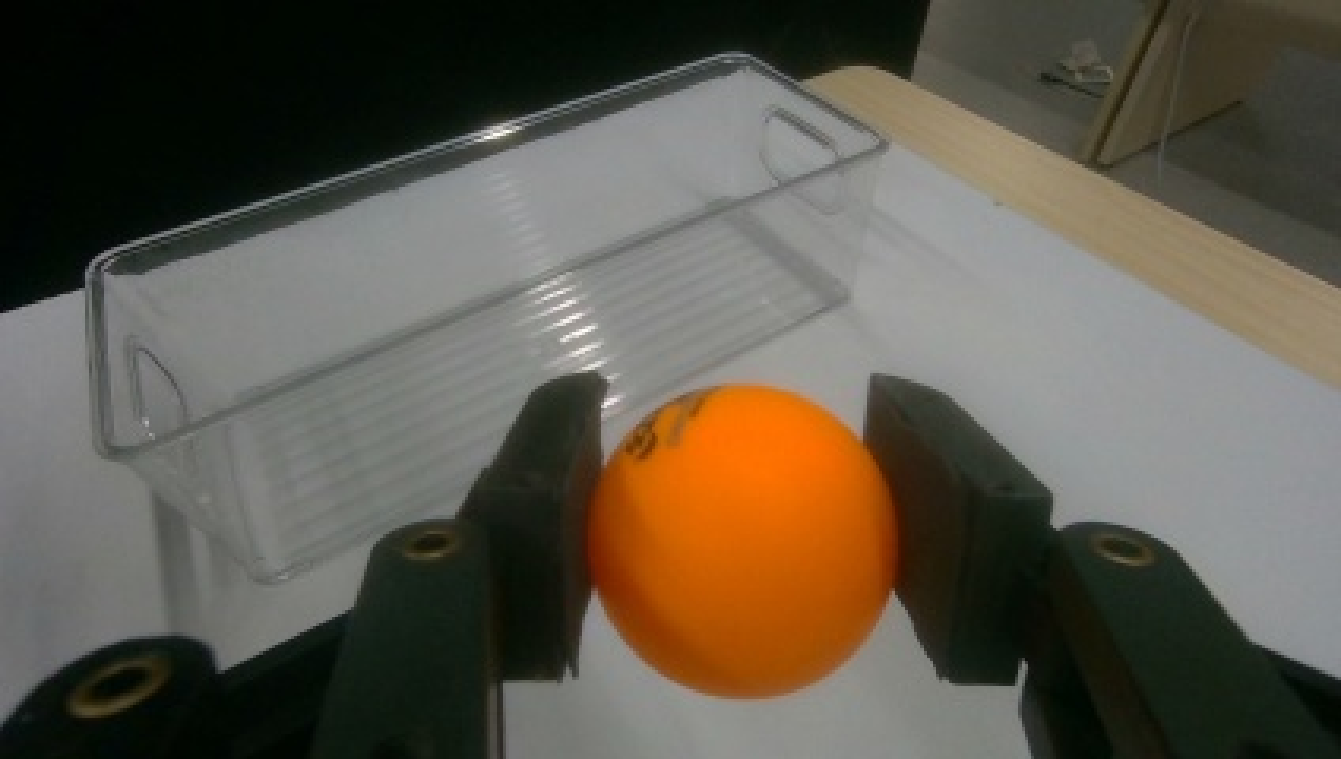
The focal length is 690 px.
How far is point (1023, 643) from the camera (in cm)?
7.1
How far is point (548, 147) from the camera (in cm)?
27.9
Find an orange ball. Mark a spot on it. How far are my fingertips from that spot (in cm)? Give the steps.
Where the fingertips would meet: pixel (723, 419), depth ≈ 11.2 cm
Orange ball: pixel (741, 529), depth ≈ 7.1 cm
Forward = object depth - fingertip depth = 7.1 - 11.2 = -4.1 cm
Right of the fingertips ≈ -0.1 cm
Down from the fingertips ≈ 0.9 cm
Total distance = sqrt(forward^2 + right^2 + down^2) = sqrt((-4.1)^2 + (-0.1)^2 + 0.9^2) = 4.2 cm
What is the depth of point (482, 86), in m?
1.041
